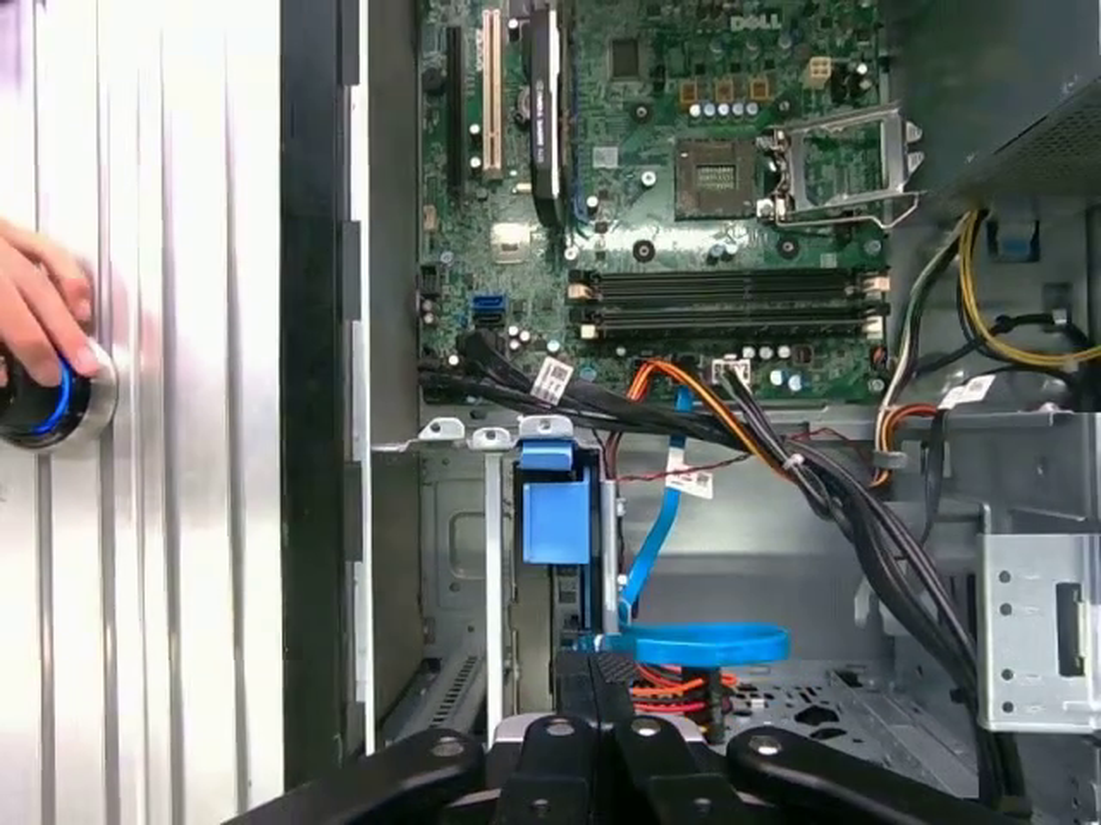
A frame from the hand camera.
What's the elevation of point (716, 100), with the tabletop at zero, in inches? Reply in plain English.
Point (716, 100) is 0.6 in above the tabletop.
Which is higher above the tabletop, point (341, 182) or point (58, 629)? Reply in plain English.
Of point (341, 182) and point (58, 629), point (341, 182) is higher.
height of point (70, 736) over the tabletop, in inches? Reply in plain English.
Measured up from the tabletop, point (70, 736) is at 0.0 in.
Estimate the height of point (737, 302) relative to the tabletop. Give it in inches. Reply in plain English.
Relative to the tabletop, the height of point (737, 302) is 1.0 in.
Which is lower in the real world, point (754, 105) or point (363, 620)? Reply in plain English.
Of point (754, 105) and point (363, 620), point (754, 105) is lower.
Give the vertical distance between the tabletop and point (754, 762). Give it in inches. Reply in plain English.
Point (754, 762) is 10.6 in above the tabletop.
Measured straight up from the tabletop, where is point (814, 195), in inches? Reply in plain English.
Relative to the tabletop, the height of point (814, 195) is 0.7 in.
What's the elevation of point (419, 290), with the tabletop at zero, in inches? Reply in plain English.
Relative to the tabletop, the height of point (419, 290) is 0.9 in.
